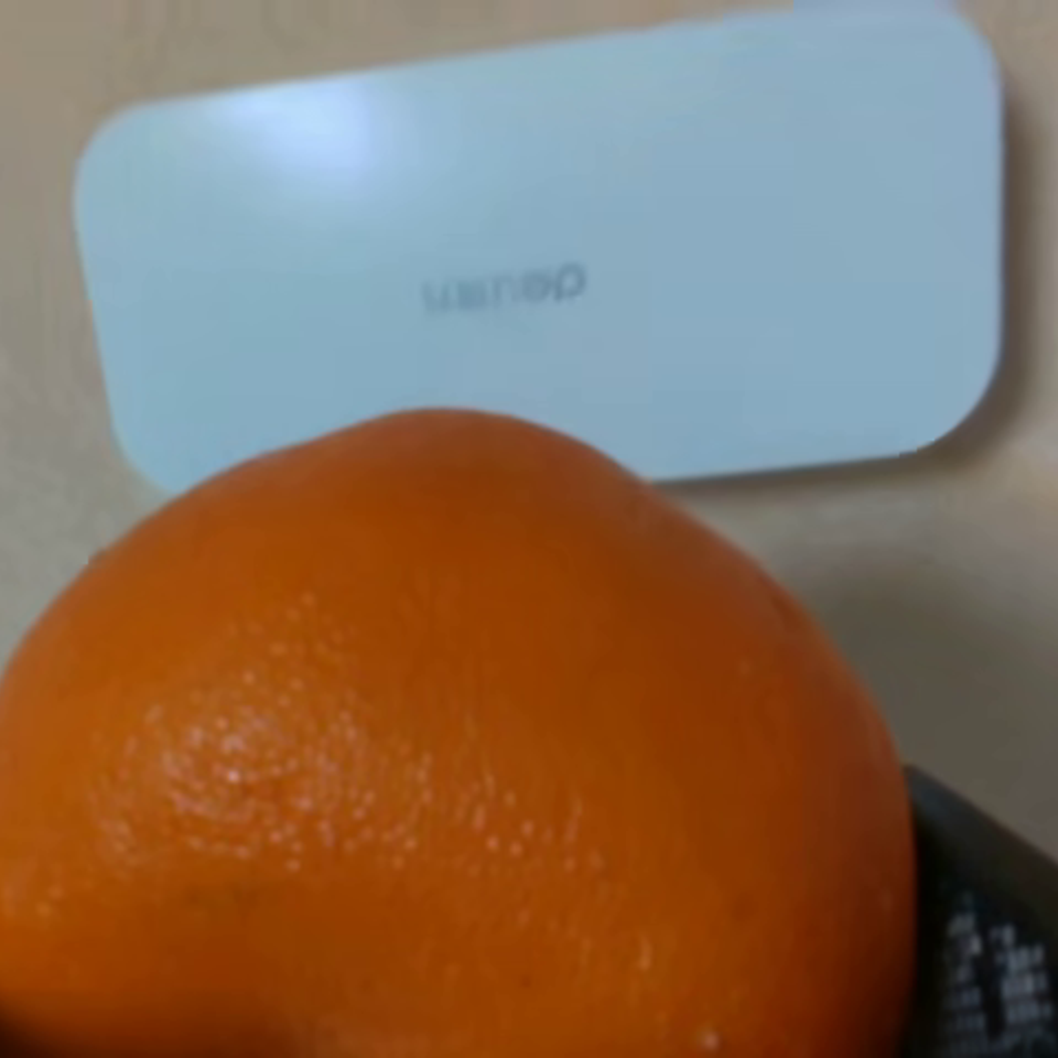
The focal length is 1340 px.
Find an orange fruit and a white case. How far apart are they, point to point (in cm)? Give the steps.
Orange fruit: at (426, 761), depth ≈ 7.9 cm
White case: at (547, 265), depth ≈ 18.8 cm
Offset in the image plane ≈ 5.5 cm
Depth offset = 18.8 - 7.9 = 10.9 cm
Distance = √(offset in the image plane² + depth offset²) = √(5.5² + 10.9²) = 12.2 cm
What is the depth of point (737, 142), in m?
0.18
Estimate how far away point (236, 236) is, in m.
0.20
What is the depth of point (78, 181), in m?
0.20
